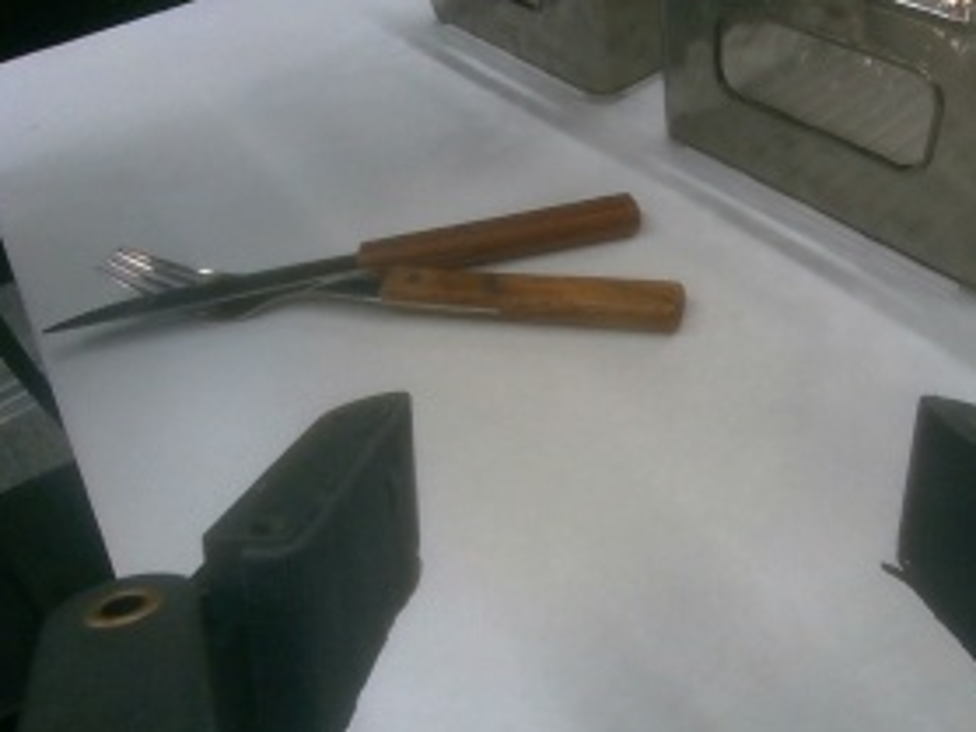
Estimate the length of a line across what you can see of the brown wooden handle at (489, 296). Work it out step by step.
Real span ≈ 9.7 cm
Opposite edges: (379, 290), (680, 307)
Span in pixels = √((680 - 379)² + (307 - 290)²) = 301 px
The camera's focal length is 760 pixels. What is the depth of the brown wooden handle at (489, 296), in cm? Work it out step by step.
Depth = focal length × real span / span in pixels = 760 × 9.7 / 301 = 24.5 cm
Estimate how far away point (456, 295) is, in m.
0.243
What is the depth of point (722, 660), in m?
0.169
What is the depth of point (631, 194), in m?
0.286
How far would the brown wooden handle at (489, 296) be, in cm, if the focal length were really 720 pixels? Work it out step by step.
Depth = focal length × real span / span in pixels = 720 × 9.7 / 301 = 23.2 cm
